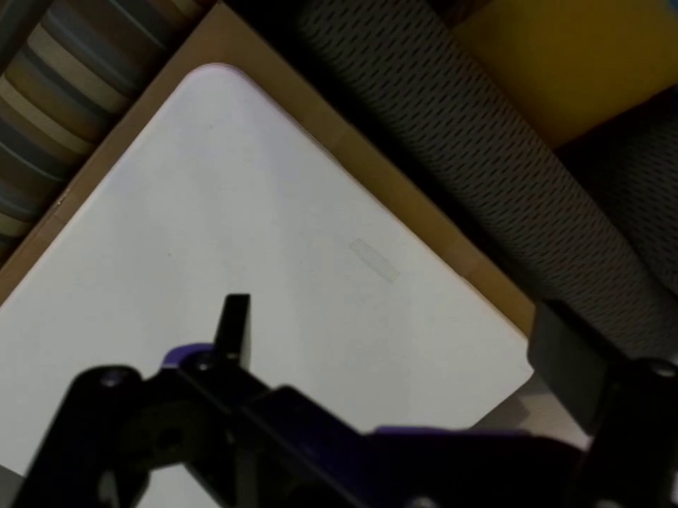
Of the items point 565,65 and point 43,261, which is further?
point 565,65

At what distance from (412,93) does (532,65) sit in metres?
0.19

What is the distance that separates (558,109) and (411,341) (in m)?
0.38

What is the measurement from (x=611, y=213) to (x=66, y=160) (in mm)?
757

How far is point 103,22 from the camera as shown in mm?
537

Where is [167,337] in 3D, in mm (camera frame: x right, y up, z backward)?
(-215, -105, -637)

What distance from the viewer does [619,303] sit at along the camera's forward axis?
79.5cm

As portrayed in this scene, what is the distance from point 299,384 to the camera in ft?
2.28

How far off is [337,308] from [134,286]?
25.1 cm

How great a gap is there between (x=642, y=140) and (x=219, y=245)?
64.0 centimetres

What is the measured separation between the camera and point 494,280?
732mm

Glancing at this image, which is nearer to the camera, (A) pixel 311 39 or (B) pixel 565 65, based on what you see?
(A) pixel 311 39

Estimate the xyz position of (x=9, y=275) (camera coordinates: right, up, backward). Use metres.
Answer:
(-0.397, -0.026, -0.598)

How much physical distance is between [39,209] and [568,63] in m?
0.70

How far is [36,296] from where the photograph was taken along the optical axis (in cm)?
58.7

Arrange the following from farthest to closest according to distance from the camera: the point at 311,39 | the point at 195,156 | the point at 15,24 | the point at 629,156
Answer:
the point at 629,156 → the point at 15,24 → the point at 311,39 → the point at 195,156

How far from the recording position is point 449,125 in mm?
658

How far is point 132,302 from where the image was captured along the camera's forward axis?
61.1 centimetres

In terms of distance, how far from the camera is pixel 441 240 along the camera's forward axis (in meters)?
0.69

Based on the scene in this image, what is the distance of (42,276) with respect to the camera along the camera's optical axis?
578mm

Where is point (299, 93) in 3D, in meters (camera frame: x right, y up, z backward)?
(-0.045, 0.183, -0.588)

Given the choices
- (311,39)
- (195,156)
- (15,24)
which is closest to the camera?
(195,156)

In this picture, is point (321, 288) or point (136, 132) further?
point (321, 288)
